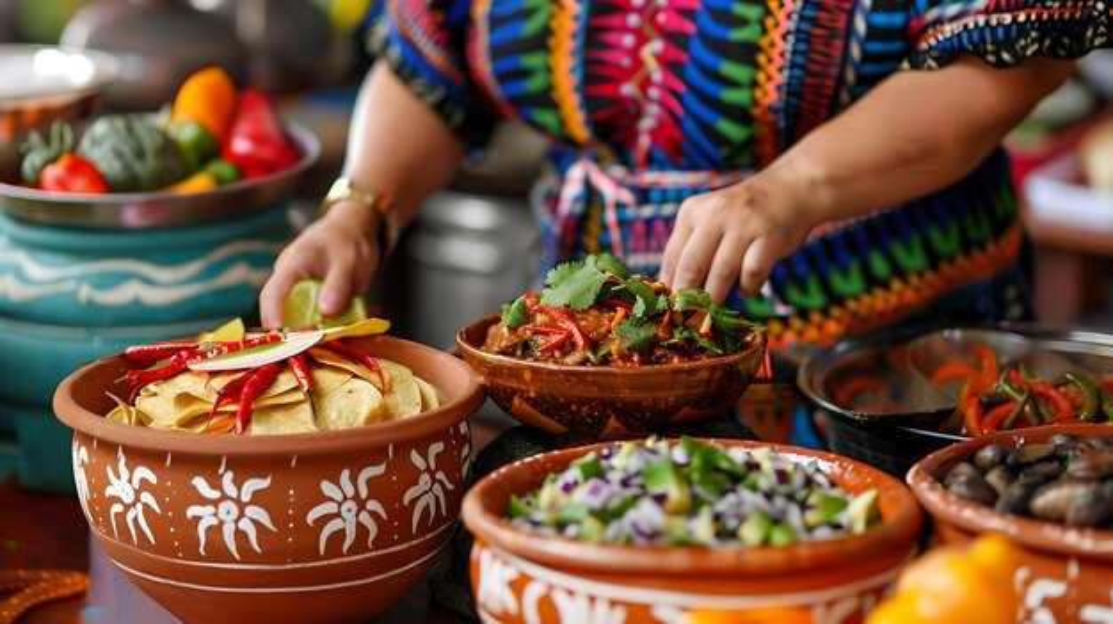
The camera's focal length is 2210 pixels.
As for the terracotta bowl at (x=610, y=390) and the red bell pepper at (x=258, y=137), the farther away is the red bell pepper.
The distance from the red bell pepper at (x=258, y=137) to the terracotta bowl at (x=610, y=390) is 2.4 feet.
